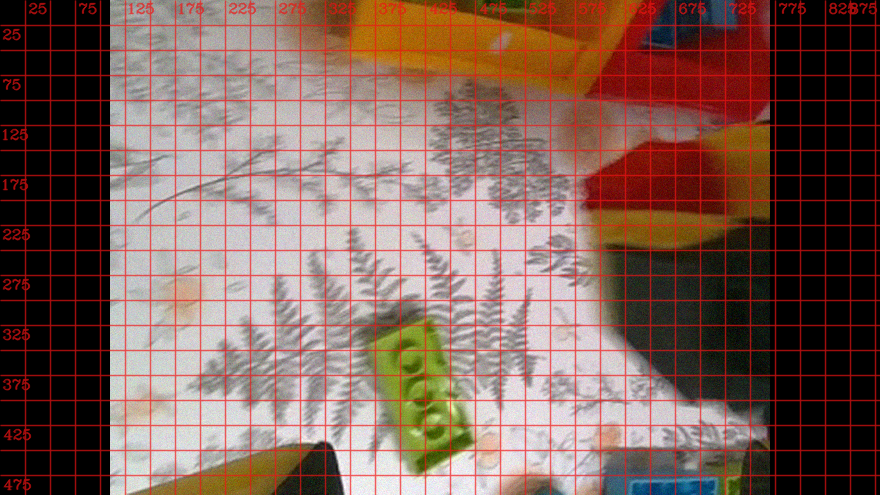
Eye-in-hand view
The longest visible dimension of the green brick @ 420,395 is 6.6 cm.
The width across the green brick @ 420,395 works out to 3.3 cm.
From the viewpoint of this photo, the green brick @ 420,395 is 30.8 cm away.
